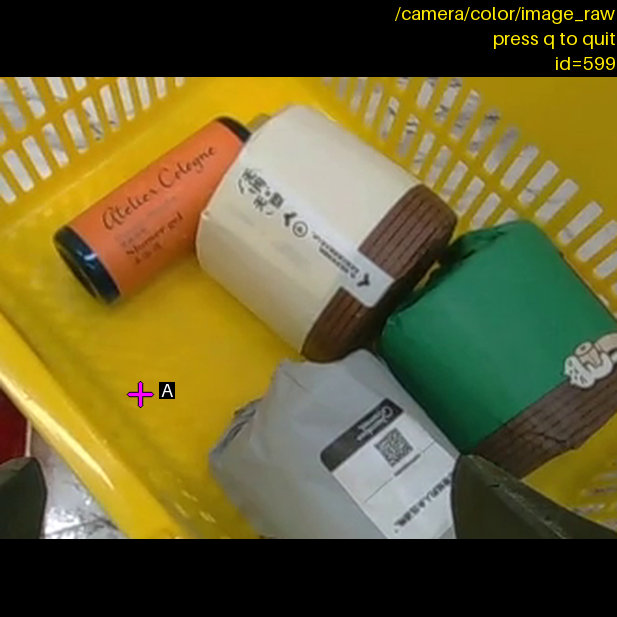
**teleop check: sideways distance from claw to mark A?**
7.5 centimetres left

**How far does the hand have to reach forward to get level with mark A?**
20.6 centimetres

